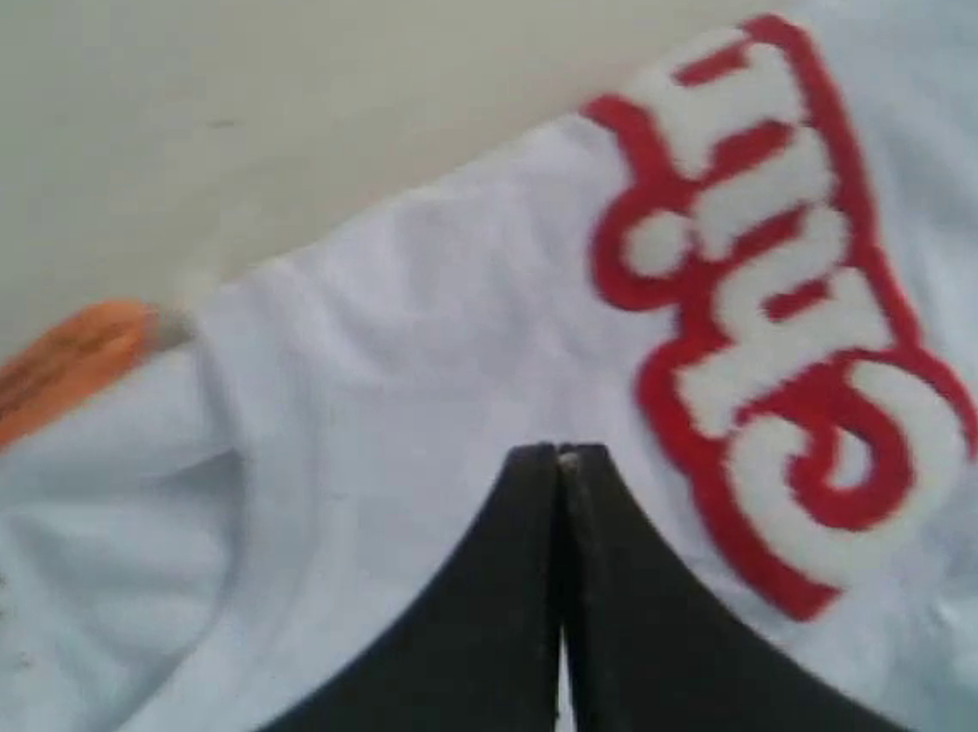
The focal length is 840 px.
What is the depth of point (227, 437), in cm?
23.2
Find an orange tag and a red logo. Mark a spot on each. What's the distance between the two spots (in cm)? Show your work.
Orange tag: at (93, 347), depth ≈ 22.7 cm
Red logo: at (819, 432), depth ≈ 25.9 cm
Offset in the image plane ≈ 20.5 cm
Depth offset = 25.9 - 22.7 = 3.2 cm
Distance = √(offset in the image plane² + depth offset²) = √(20.5² + 3.2²) = 20.7 cm
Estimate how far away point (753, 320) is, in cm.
26.1
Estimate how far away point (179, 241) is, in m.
0.237
